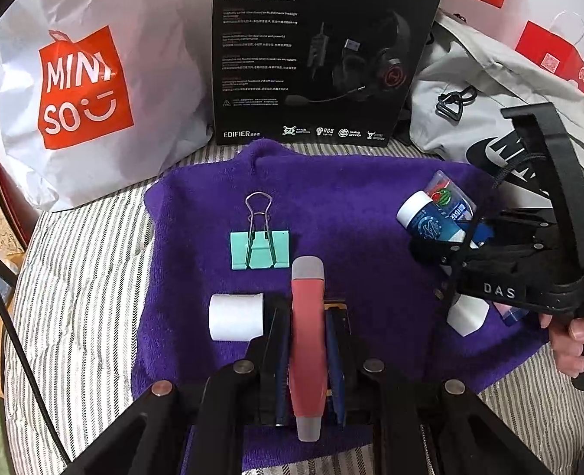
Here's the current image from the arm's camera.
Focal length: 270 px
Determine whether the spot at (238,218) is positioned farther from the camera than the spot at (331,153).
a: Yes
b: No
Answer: b: No
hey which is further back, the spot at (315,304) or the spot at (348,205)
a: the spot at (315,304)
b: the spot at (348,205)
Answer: b: the spot at (348,205)
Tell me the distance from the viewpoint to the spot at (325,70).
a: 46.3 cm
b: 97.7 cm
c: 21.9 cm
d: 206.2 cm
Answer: c: 21.9 cm
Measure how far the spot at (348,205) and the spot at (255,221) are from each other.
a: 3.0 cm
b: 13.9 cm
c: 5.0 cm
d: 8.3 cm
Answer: d: 8.3 cm
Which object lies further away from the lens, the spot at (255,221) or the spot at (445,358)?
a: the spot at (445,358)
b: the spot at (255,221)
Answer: b: the spot at (255,221)
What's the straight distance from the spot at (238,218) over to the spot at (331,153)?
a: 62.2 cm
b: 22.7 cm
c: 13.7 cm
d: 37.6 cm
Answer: c: 13.7 cm
